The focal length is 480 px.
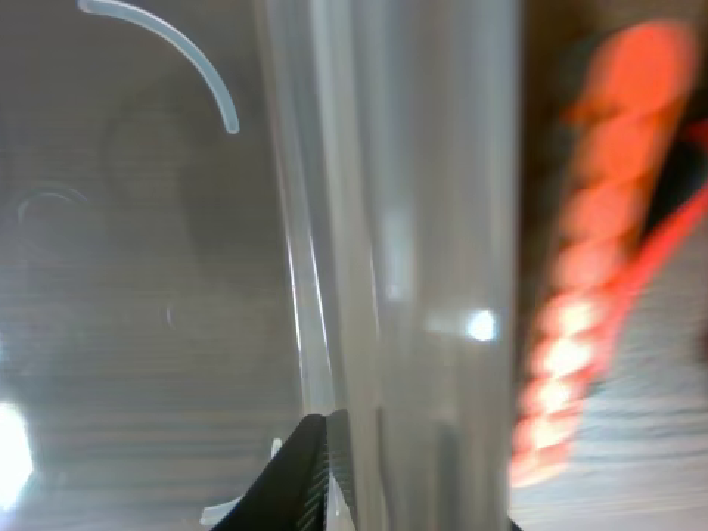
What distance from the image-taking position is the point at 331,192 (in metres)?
0.118

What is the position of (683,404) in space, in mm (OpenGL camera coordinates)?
(116, -49, -164)

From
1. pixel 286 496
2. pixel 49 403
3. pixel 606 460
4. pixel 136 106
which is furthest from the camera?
pixel 606 460

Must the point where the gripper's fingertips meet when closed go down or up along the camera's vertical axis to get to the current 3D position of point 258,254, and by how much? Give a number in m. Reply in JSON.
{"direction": "up", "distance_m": 0.037}

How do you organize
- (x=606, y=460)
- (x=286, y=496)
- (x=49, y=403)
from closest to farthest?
(x=286, y=496) < (x=49, y=403) < (x=606, y=460)

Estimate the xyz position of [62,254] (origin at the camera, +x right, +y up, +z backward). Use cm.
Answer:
(-7.2, 0.3, -12.0)

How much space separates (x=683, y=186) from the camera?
0.396 ft

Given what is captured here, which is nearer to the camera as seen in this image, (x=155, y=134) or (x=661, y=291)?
(x=155, y=134)

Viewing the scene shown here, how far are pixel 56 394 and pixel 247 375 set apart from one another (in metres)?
0.052

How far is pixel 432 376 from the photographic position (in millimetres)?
140

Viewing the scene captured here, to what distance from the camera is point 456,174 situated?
0.119m

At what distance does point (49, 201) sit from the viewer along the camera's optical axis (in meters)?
0.115

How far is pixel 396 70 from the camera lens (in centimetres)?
10.9

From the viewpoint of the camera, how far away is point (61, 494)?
0.482 ft

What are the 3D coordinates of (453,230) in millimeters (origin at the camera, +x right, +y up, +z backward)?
(26, 9, -124)

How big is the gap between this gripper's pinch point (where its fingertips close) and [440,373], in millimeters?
50

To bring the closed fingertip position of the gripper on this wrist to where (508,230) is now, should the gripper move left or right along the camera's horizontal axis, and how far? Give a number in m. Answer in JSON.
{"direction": "right", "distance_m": 0.039}

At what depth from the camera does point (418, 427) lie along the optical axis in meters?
0.147

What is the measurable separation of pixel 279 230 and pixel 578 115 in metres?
0.075

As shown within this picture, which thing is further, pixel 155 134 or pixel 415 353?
pixel 415 353

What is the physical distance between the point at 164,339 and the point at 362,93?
8.3 centimetres

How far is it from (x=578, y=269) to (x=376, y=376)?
0.062 meters

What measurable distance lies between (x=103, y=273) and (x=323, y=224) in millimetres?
57

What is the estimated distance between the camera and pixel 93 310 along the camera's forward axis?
0.126 metres

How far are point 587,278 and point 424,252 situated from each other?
0.040 m

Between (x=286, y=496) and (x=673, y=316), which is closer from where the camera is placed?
(x=286, y=496)

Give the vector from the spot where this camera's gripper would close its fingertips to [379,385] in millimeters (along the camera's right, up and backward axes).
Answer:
(5, -1, -45)
